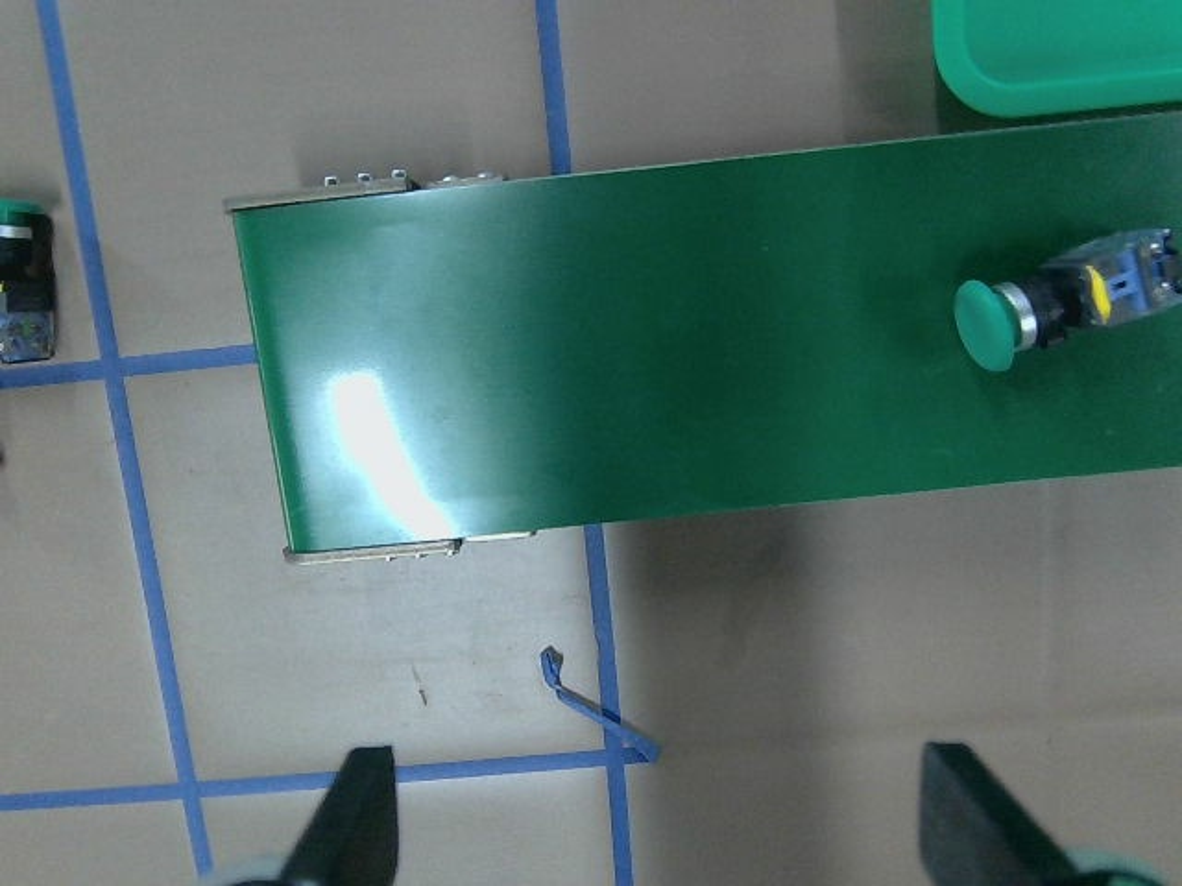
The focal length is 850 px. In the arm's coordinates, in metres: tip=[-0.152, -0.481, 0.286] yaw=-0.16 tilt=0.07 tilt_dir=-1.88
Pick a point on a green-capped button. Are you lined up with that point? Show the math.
Green-capped button: pixel (987, 322)
Spot straight below the gripper: (629, 493)
Offset right in the picture ≈ 0.142 m
Offset up in the picture ≈ 0.075 m
Picture right, in the arm's axes = (cos(yaw), sin(yaw)) = (cos(-0.16), sin(-0.16)) = (0.987, -0.159)
Picture up, in the arm's axes = (-sin(yaw), cos(yaw)) = (0.159, 0.987)
Move = offset right * picture right + offset up * picture up = 0.142 * (0.987, -0.159) + 0.075 * (0.159, 0.987) = (0.152, 0.051) m
Target = tip + move = (-0.152, -0.481) + (0.152, 0.051) = (0.000, -0.430) m
Distance to move = sqrt(0.152^2 + 0.051^2) = 0.160 m
Lined up (within 0.02 m)? 0.160 >= 0.02, so no
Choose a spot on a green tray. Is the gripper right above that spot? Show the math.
Green tray: pixel (1011, 56)
Spot straight below the gripper: (629, 493)
Offset right in the picture ≈ 0.186 m
Offset up in the picture ≈ 0.200 m
Picture right, in the arm's axes = (cos(yaw), sin(yaw)) = (cos(-0.16), sin(-0.16)) = (0.987, -0.159)
Picture up, in the arm's axes = (-sin(yaw), cos(yaw)) = (0.159, 0.987)
Move = offset right * picture right + offset up * picture up = 0.186 * (0.987, -0.159) + 0.200 * (0.159, 0.987) = (0.215, 0.168) m
Target = tip + move = (-0.152, -0.481) + (0.215, 0.168) = (0.063, -0.313) m
Distance to move = sqrt(0.215^2 + 0.168^2) = 0.273 m
Lined up (within 0.02 m)? 0.273 >= 0.02, so no
